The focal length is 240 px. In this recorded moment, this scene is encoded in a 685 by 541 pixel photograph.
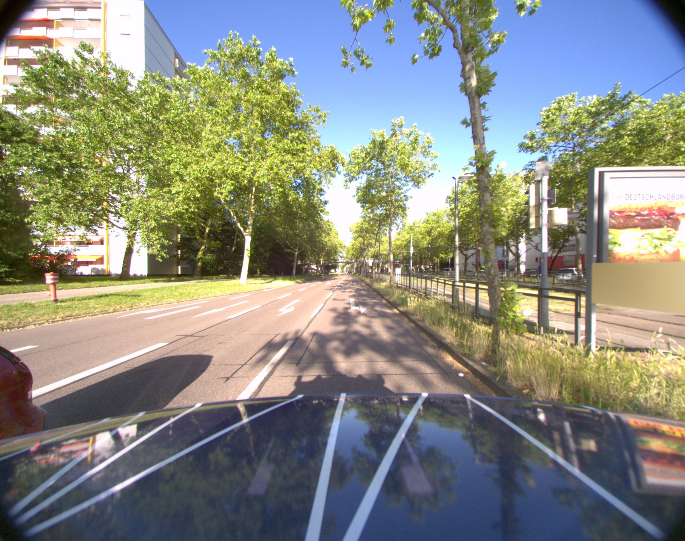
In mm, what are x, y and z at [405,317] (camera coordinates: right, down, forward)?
(1930, 1402, 7596)

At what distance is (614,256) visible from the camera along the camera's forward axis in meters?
3.15

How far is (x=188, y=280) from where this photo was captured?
2476 centimetres

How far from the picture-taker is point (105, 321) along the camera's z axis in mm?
8984

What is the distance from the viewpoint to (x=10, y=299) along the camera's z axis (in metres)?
11.3

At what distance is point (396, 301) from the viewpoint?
33.3 ft

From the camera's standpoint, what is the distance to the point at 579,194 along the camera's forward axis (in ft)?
59.0

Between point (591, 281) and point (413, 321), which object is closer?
point (591, 281)

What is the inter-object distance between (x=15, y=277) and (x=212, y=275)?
2237 cm

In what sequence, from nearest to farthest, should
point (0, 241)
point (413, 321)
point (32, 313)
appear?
point (413, 321), point (32, 313), point (0, 241)

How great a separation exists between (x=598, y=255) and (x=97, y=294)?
1962 cm

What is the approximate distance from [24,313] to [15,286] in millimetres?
8746

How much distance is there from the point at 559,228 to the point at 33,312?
16.6 metres

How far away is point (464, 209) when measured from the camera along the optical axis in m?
26.7

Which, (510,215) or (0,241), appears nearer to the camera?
(510,215)

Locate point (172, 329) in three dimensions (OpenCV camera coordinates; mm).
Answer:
(-5452, 1776, 7666)

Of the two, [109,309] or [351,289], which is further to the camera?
[351,289]

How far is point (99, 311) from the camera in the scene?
992 cm

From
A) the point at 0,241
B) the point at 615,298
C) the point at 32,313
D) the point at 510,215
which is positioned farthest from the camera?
the point at 0,241

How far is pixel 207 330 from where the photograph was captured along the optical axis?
7.31 meters

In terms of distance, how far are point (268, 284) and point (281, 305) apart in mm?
14999

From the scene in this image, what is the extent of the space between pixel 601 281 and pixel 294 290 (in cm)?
1974

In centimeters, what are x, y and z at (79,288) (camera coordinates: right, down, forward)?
(-1683, 96, 1530)
